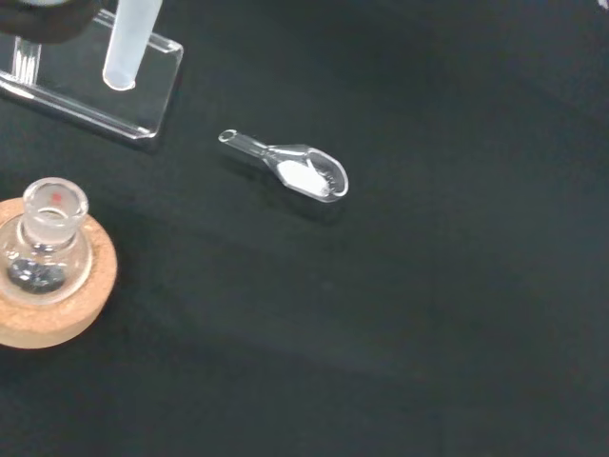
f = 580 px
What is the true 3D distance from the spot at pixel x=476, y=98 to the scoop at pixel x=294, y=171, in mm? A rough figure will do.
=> 283
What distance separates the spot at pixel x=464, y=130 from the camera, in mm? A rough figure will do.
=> 597
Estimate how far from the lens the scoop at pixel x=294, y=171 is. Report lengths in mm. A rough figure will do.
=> 451
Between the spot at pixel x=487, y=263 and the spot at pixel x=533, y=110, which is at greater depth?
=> spot at pixel x=533, y=110
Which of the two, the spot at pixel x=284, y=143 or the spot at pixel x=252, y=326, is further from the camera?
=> spot at pixel x=284, y=143
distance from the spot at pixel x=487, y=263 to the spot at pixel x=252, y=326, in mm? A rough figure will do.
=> 243
